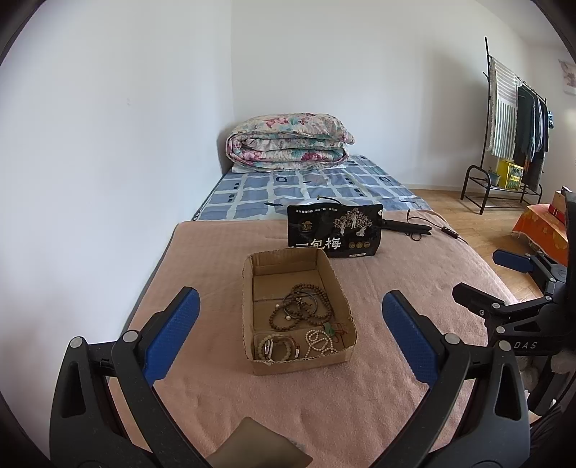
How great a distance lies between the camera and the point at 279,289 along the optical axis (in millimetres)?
468

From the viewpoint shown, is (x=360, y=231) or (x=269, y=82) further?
(x=269, y=82)

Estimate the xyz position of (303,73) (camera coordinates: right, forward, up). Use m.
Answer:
(0.109, 1.380, 1.152)

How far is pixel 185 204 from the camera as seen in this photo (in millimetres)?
761

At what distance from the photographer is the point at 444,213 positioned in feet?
4.80

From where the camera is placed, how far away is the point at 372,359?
31.3 centimetres

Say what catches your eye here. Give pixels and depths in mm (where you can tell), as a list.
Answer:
- clothes rack (486, 114)
- pink blanket (324, 403): 255 mm
- watch (268, 348): 317 mm
- folded floral quilt (288, 142): 1213 mm

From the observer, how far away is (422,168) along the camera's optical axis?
5.862 ft

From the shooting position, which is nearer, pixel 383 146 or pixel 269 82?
pixel 269 82

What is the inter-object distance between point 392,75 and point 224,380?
2076 millimetres

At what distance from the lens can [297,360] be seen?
0.27m

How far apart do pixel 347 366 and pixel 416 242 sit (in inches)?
18.08

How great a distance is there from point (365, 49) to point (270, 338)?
76.54 inches

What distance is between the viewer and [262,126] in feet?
3.73

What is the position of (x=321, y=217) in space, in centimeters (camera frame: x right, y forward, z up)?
(7.7, 52.1, 2.2)

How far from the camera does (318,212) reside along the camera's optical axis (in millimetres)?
516

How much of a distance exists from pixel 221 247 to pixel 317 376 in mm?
430

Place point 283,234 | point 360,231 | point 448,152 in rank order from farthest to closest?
point 448,152 → point 283,234 → point 360,231
